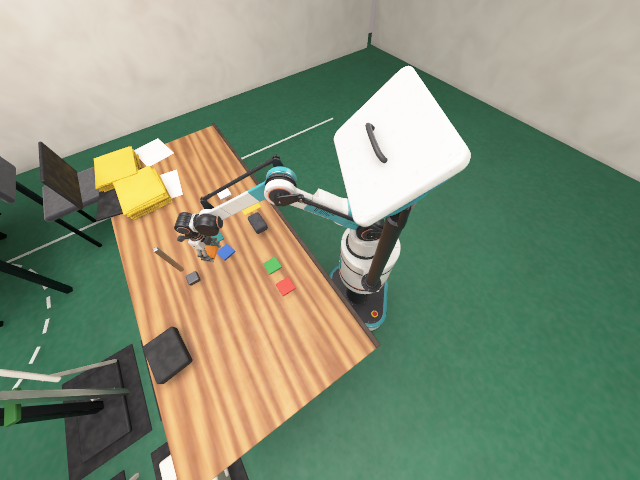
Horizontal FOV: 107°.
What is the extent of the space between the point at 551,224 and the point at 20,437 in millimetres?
4572

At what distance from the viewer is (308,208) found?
874 mm

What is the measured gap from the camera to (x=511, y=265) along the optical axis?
2.110 metres

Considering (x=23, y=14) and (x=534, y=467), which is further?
(x=23, y=14)

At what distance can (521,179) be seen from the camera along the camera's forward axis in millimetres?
2625

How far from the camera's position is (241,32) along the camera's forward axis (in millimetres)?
3226

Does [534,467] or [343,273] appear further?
[534,467]

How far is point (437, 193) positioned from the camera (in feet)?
8.419

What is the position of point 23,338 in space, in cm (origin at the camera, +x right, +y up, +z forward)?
(-241.4, -80.2, 193.8)

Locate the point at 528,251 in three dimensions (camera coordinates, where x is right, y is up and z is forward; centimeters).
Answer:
(190.4, -10.5, 217.4)

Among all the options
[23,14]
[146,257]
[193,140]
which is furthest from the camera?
[23,14]

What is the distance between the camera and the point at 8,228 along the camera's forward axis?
8.308 ft

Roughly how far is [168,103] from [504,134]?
4.507m

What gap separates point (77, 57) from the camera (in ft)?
8.462

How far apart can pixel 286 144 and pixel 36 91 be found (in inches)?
106.98

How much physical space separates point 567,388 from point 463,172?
82.21 inches

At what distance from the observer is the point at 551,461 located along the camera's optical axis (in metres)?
1.448

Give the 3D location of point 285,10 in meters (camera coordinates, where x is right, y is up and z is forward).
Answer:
(-0.482, 3.209, 3.329)

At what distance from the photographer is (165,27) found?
2.792 m

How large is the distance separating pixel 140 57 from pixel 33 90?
1138 millimetres

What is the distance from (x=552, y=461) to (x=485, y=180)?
2.369 m

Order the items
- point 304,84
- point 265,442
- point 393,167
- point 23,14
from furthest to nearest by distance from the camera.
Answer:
point 304,84 → point 23,14 → point 265,442 → point 393,167

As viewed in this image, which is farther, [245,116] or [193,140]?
[245,116]
